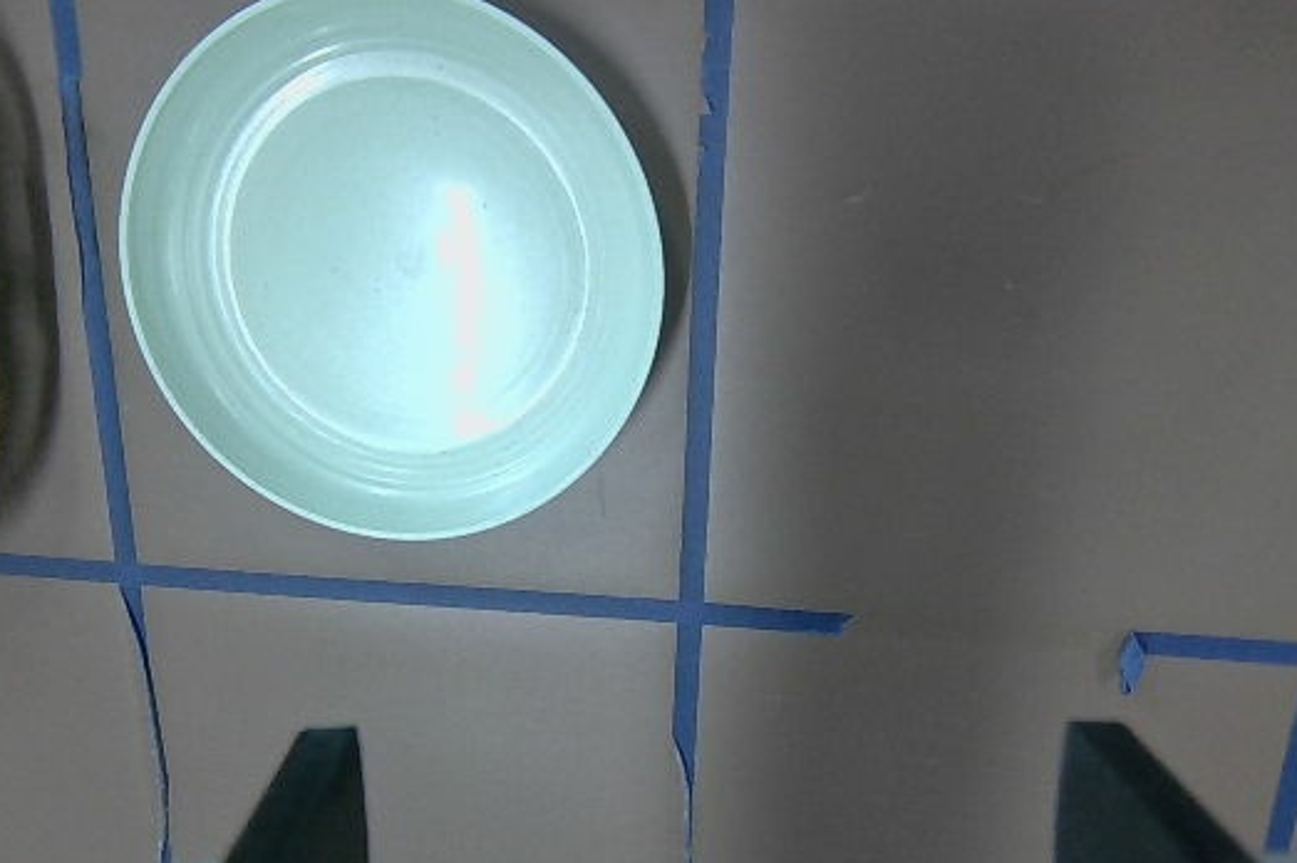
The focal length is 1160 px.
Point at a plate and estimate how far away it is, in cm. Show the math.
Pixel: (393, 274)
Opposite edges: (122, 257), (660, 257)
Size in pixels = 660 − 122 = 538 px
True size ≈ 19.4 cm
Depth = focal length × true size ÷ size in pixels = 1160 × 19.4 ÷ 538 = 41.8 cm
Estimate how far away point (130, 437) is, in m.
0.467
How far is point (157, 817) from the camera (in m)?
0.526
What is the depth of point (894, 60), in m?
0.387
